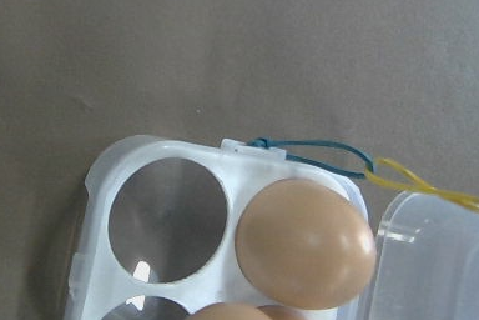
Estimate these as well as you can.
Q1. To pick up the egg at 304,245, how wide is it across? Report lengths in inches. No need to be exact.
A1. Roughly 2in.

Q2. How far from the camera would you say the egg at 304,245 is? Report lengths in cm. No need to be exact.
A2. Roughly 19cm.

